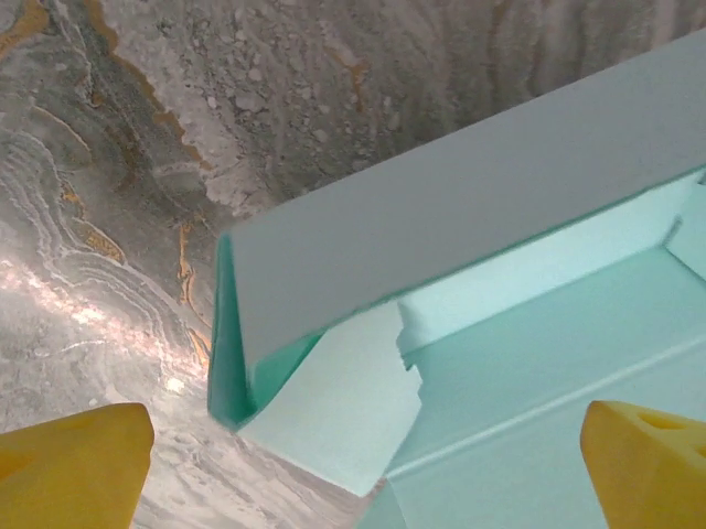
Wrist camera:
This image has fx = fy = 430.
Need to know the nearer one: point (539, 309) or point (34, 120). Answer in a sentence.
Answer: Between point (539, 309) and point (34, 120), the one closer to the camera is point (34, 120).
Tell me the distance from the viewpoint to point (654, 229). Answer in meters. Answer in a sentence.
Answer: Relative to the camera, point (654, 229) sits at a depth of 0.161 m.
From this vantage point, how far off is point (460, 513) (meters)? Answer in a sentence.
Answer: From the viewpoint of this photo, point (460, 513) is 0.143 m away.
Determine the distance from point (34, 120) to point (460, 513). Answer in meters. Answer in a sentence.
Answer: A straight line from point (34, 120) to point (460, 513) would be 0.166 m long.
